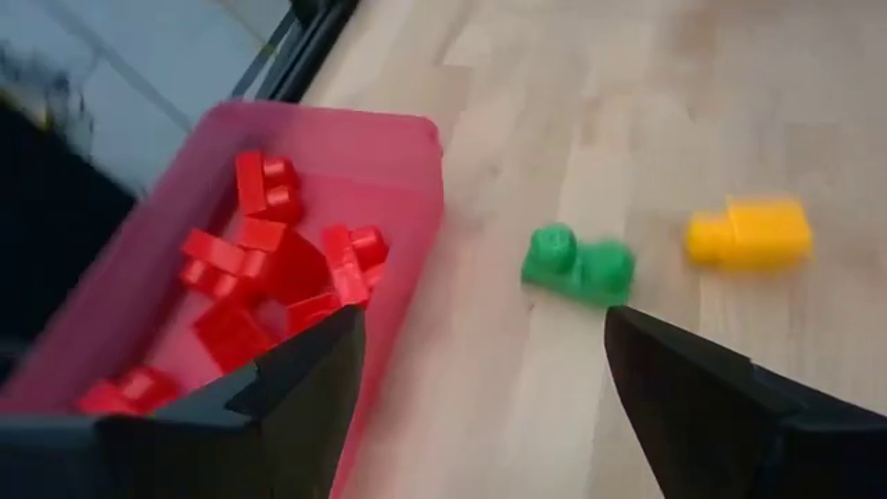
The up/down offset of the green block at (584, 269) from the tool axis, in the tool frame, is 0.041 m down.
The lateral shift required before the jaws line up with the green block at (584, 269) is 0.068 m to the right.
